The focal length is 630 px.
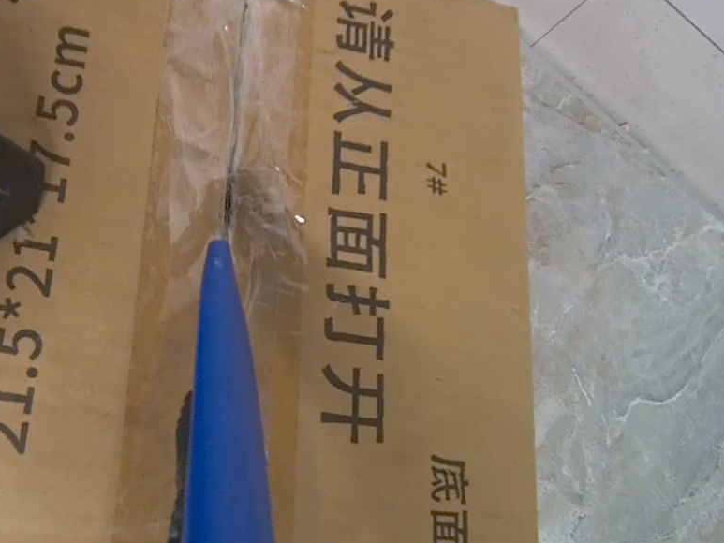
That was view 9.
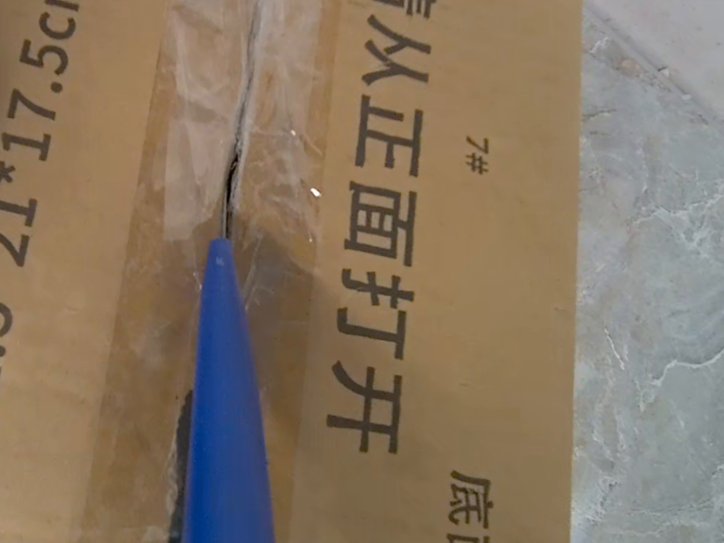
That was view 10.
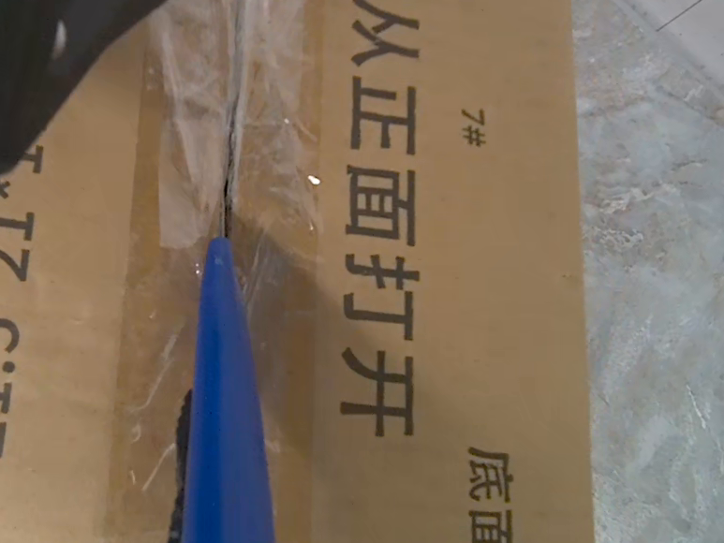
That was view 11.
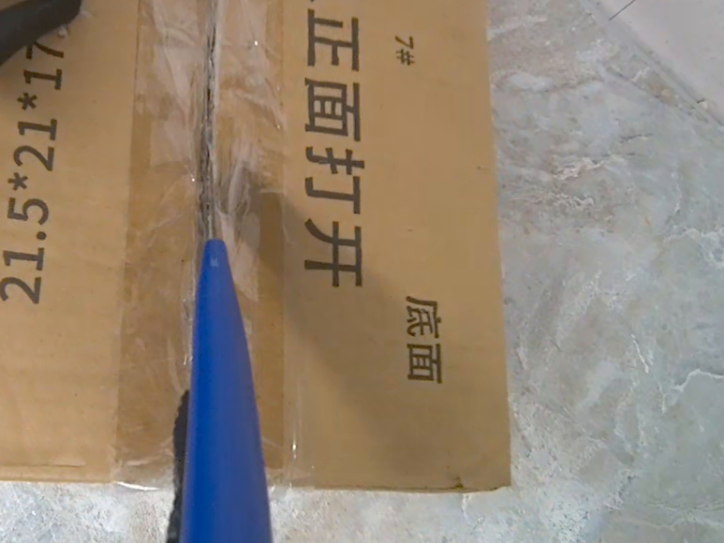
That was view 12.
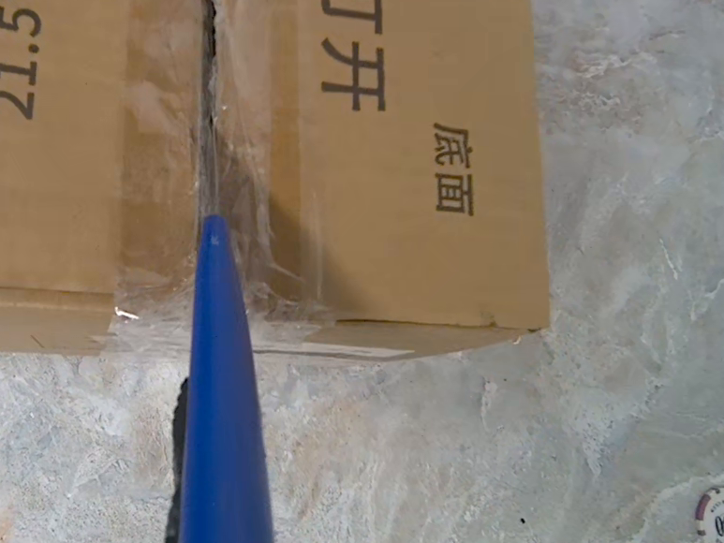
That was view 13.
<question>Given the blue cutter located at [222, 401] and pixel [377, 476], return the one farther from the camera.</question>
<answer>pixel [377, 476]</answer>
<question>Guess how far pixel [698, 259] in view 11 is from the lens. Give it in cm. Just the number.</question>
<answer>48</answer>
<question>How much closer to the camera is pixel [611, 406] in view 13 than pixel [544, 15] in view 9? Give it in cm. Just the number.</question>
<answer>10</answer>
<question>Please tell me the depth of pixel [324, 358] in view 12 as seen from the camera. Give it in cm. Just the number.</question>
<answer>20</answer>
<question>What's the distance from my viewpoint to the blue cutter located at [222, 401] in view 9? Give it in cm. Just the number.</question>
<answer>11</answer>
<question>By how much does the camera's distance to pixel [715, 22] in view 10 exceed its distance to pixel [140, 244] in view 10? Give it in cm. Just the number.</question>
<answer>37</answer>
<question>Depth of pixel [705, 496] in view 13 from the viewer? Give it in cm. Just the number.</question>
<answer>45</answer>
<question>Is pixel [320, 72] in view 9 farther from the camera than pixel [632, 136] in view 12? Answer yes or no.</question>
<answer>no</answer>
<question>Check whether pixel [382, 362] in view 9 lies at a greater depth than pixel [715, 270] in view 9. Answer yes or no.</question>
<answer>no</answer>
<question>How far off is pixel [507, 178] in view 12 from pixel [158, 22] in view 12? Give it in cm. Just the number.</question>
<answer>33</answer>
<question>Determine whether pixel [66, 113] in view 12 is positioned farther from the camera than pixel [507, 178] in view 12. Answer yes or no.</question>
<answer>no</answer>
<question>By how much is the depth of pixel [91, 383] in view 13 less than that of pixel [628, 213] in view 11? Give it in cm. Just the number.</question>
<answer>16</answer>
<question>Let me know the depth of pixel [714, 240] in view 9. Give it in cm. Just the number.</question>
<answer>58</answer>
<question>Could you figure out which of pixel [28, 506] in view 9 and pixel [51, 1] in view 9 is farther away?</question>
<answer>pixel [51, 1] in view 9</answer>
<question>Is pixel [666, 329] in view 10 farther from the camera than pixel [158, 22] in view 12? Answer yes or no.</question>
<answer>yes</answer>
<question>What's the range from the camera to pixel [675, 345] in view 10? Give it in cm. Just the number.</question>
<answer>48</answer>
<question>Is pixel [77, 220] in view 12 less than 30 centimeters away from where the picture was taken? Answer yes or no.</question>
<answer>yes</answer>
